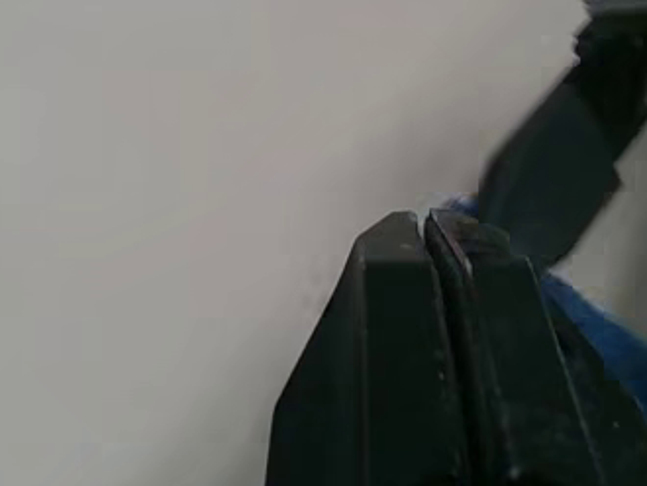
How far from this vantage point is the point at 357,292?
73 mm

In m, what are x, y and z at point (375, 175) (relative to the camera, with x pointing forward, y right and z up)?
(0.248, 0.017, 0.022)

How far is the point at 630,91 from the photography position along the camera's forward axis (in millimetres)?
163

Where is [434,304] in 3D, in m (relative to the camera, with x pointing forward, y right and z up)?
(0.072, 0.010, -0.005)

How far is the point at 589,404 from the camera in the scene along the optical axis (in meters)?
0.07

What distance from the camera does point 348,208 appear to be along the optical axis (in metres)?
0.24

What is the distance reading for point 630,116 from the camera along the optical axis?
0.539 ft

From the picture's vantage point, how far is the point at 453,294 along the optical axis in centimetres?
7.5

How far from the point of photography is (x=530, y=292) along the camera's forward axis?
7.3 centimetres

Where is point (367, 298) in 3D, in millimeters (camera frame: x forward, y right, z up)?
(71, 4, -5)

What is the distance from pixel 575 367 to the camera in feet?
0.22

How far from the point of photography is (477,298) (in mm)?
72
